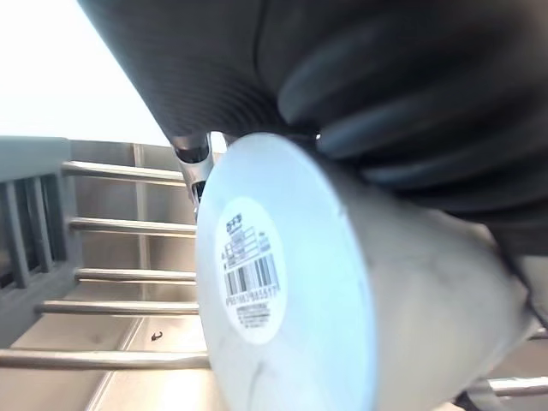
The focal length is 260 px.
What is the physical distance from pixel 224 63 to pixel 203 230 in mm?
59

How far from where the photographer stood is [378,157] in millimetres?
60

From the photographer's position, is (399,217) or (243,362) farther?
(243,362)

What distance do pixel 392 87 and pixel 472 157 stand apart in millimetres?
21

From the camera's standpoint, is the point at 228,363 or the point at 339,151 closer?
the point at 339,151

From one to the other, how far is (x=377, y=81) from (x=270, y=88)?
0.03 meters

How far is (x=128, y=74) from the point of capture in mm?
71

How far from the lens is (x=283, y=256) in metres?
0.07

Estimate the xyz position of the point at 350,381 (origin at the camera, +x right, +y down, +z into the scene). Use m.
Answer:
(0.014, 0.033, 0.051)

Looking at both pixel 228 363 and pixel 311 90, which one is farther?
pixel 228 363

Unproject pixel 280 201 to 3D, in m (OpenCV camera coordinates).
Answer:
(0.000, -0.003, 0.066)

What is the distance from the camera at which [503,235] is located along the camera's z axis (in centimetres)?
6.2

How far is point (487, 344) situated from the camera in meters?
0.06

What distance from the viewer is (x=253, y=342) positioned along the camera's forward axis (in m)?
0.08

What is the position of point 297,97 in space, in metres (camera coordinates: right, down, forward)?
(0.004, -0.027, 0.061)

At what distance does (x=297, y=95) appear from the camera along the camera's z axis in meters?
0.06

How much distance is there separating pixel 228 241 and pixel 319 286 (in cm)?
3.9

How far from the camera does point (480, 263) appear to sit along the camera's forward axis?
65 mm

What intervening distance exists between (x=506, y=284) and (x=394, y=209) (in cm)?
3.8

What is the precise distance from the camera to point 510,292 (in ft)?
0.22

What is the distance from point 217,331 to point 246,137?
0.227 ft
